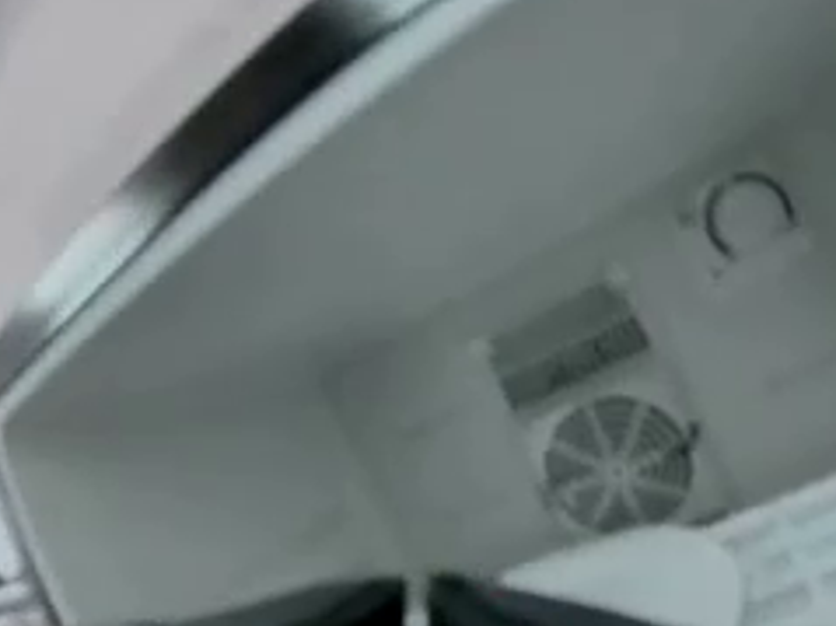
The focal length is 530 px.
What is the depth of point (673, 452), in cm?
25.9
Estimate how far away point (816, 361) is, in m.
0.229
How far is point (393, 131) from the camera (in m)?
0.112
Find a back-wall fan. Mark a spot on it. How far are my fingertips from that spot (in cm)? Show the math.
Where the fingertips would meet: pixel (376, 579), depth ≈ 10.7 cm
Back-wall fan: pixel (617, 463), depth ≈ 27.1 cm
Forward = object depth − fingertip depth = 27.1 − 10.7 = 16.4 cm
Right of the fingertips ≈ 11.9 cm
Down from the fingertips ≈ 1.9 cm
Total distance = √(forward² + right² + down²) = √(16.4² + 11.9² + 1.9²) = 20.4 cm
